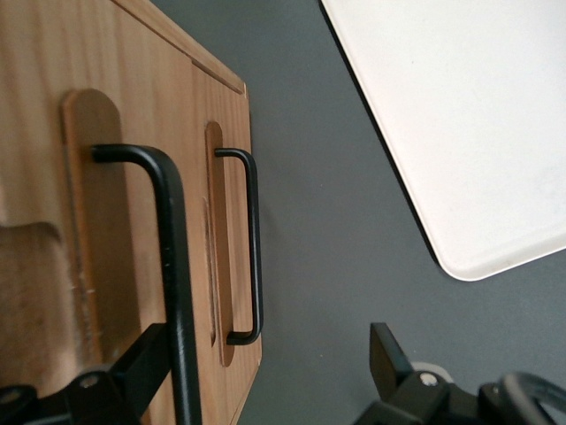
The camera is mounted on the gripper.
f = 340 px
Compare the depth of the point at (494, 65) and the point at (173, 247); which is closer to the camera?
a) the point at (494, 65)
b) the point at (173, 247)
b) the point at (173, 247)
What's the 3D distance the point at (106, 179) to the point at (173, 247)?
a) 7.6 centimetres
b) 2.5 centimetres
c) 4.4 centimetres
d) 1.5 centimetres
c) 4.4 centimetres
Estimate the distance from the camera to the point at (106, 179).
a) 4.0 centimetres
b) 14.3 centimetres
c) 7.6 centimetres
b) 14.3 centimetres
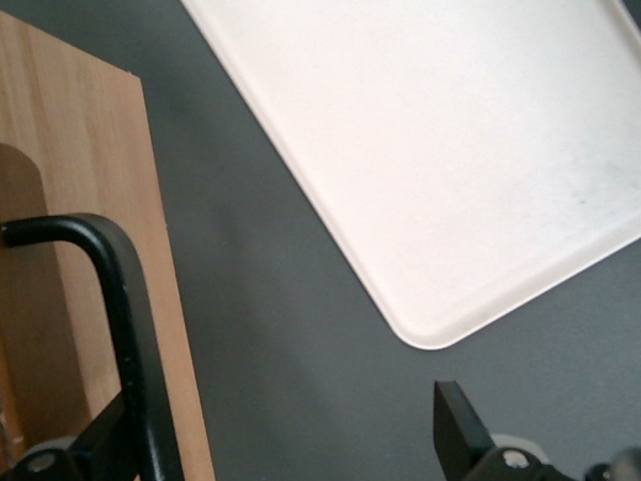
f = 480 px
What's the 3D distance the point at (292, 474) to the point at (189, 114)?
a) 23.0 centimetres
b) 33.2 centimetres
b) 33.2 centimetres
Estimate the distance from the camera to the point at (220, 169).
a) 84.2 centimetres
b) 40.1 centimetres
b) 40.1 centimetres
